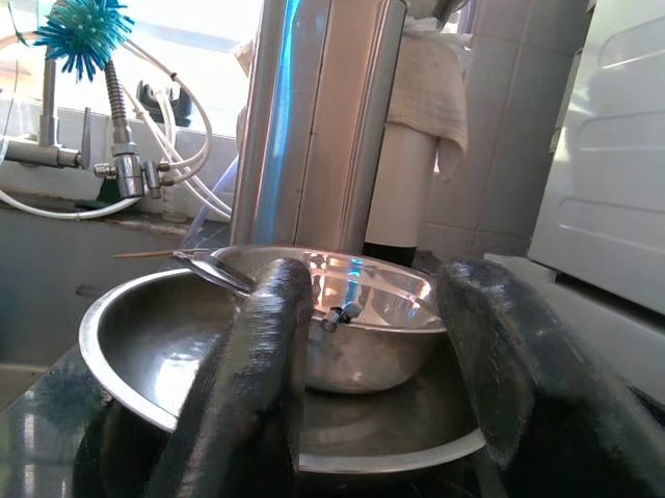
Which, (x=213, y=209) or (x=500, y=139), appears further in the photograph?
(x=500, y=139)

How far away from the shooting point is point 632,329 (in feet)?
1.106

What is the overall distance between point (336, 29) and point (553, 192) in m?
0.323

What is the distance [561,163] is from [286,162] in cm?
33.8

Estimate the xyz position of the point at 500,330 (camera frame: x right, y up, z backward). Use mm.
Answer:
(28, -14, -66)

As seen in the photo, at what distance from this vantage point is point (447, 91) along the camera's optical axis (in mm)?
459

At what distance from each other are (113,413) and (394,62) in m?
0.279

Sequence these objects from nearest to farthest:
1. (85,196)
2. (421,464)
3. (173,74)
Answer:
1. (421,464)
2. (173,74)
3. (85,196)

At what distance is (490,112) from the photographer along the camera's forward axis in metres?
0.614

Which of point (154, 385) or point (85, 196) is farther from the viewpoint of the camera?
point (85, 196)

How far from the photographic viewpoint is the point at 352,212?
0.315 metres

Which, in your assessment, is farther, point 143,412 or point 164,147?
point 164,147

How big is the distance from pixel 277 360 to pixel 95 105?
61.6 cm

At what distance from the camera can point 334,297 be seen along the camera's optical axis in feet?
0.889

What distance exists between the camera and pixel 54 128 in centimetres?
51.3

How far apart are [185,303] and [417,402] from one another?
5.37 inches

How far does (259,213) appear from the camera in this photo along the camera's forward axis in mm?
314

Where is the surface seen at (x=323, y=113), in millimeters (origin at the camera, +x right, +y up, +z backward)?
(-6, 95, -297)

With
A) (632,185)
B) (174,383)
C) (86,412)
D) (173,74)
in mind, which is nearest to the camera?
(86,412)

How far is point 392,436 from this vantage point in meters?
0.175

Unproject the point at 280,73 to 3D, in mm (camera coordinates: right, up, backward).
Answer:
(-38, 125, -297)

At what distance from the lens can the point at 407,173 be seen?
47.4cm

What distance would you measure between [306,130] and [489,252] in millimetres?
471
